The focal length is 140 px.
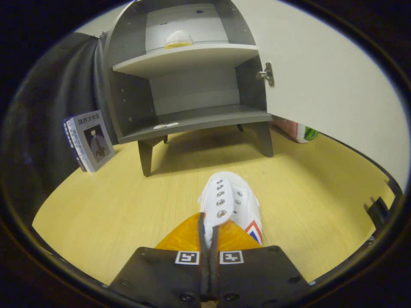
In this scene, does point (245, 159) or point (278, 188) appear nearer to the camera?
point (278, 188)

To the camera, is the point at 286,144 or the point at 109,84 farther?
the point at 286,144

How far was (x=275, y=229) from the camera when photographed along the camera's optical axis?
163mm

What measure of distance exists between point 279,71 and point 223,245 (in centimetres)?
29.2

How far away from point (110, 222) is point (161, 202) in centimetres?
12.4

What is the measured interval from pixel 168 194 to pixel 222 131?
40.4cm

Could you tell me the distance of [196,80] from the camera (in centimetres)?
45.1

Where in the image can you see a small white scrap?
(164,126)

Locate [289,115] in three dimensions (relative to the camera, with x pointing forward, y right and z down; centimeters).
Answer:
(20.3, 14.4, -7.8)

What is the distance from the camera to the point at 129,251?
0.468 ft

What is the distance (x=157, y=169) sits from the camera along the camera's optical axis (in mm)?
378

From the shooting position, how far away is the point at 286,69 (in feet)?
0.530

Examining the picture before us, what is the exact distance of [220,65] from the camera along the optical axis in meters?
0.365

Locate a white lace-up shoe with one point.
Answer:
(229, 197)

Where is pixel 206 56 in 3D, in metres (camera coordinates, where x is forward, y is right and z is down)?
(0.268, 0.000, -0.277)

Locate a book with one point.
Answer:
(89,139)

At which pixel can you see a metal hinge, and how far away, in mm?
(266, 74), 222 mm

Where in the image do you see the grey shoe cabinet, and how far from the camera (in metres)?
(189,92), 0.474 metres

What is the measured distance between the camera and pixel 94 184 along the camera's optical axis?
32.8 centimetres

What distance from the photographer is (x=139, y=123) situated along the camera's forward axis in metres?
0.346

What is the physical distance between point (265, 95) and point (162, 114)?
382mm

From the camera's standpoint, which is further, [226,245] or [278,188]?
[278,188]
